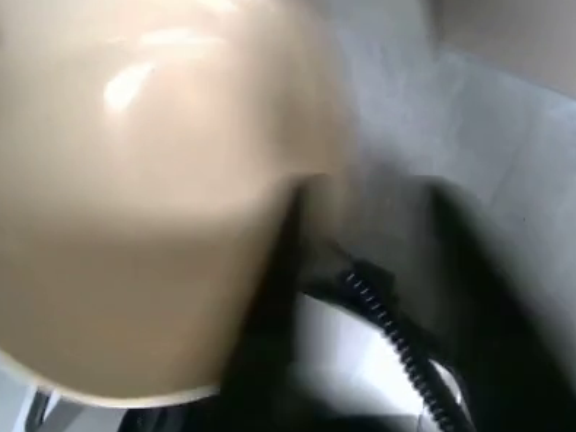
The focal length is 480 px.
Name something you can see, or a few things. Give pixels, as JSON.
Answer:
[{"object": "bowl", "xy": [89, 190]}]

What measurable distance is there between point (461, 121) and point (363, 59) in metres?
0.155

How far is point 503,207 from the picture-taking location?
578mm

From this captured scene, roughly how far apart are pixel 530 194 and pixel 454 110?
0.462 ft

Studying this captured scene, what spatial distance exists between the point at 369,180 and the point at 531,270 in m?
0.235

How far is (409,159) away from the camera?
2.031ft

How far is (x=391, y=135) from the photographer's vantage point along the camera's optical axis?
624 millimetres

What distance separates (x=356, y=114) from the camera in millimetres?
646

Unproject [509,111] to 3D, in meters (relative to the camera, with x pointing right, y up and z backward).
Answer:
(0.273, 0.128, -0.564)

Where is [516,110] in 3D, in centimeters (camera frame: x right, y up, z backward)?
(28.1, 12.9, -56.0)

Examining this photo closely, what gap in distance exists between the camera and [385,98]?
62.2cm

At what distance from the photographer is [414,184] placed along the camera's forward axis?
62.2cm

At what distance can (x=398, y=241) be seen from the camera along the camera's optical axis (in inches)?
25.07

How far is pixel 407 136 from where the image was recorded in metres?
0.616
